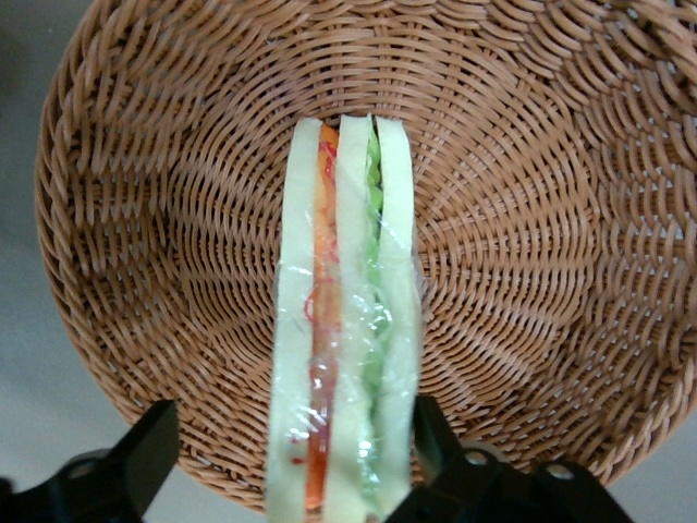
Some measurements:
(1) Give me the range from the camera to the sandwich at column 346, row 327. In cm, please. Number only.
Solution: 13.9
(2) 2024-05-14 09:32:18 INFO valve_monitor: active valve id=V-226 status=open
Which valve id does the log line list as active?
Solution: The active valve id is V-226.
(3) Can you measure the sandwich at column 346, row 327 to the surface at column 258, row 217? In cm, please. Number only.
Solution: 10.2
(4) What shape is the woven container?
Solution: It is round, like a shallow bowl.
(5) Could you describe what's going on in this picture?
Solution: A layered sandwich in clear wrapping is seen from above, over a round brown wicker basket on a pale grey surface. Black gripper fingers reach in from the bottom of the view, on either side of the sandwich.
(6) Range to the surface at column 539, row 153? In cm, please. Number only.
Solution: 18.9
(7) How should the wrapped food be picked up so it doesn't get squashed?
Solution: Grip it gently by its sides with light, even pressure, since the soft bread could be crushed easily.
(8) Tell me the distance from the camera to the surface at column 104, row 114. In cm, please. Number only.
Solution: 17.2
